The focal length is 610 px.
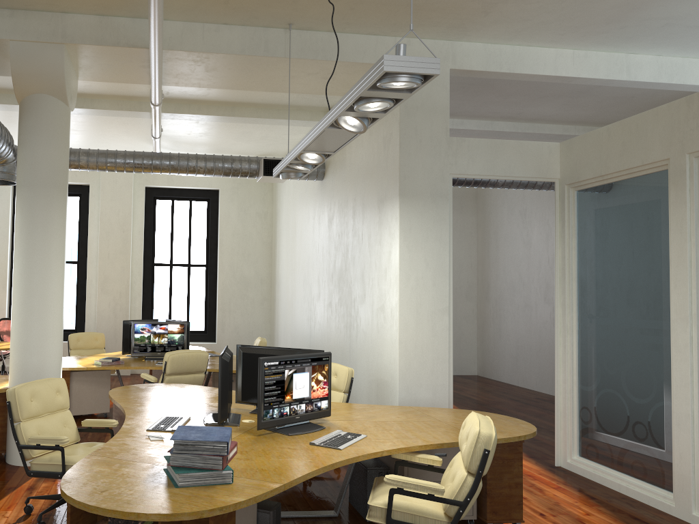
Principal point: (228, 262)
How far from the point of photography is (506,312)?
40.7 ft

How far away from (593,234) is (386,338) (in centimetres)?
228

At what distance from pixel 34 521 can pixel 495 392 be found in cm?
914

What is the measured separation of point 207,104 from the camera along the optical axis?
870 cm

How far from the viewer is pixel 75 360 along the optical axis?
8506 millimetres

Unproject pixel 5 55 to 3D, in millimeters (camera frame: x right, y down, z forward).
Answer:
(-2296, -2128, 6239)

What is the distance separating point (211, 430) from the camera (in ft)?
11.3

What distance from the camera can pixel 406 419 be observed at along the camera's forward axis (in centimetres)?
492

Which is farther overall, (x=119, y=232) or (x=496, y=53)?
(x=119, y=232)

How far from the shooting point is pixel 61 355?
6.23 metres

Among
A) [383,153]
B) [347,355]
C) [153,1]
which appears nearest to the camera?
[153,1]

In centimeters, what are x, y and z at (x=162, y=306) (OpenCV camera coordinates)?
(-221, 150, 2033)

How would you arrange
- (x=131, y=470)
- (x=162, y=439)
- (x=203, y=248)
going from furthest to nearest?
1. (x=203, y=248)
2. (x=162, y=439)
3. (x=131, y=470)

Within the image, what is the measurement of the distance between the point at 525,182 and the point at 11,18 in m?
7.70

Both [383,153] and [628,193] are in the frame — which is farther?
[383,153]

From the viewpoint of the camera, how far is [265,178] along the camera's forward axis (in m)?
8.80

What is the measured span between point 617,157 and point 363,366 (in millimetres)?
3363

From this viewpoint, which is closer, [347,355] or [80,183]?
[347,355]

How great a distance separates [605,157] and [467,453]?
12.6 ft

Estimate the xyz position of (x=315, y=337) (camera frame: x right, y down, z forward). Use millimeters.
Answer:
(1337, 1167, 9364)

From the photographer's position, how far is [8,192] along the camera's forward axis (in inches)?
491

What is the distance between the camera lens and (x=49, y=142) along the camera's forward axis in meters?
6.13

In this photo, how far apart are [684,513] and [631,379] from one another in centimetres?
115
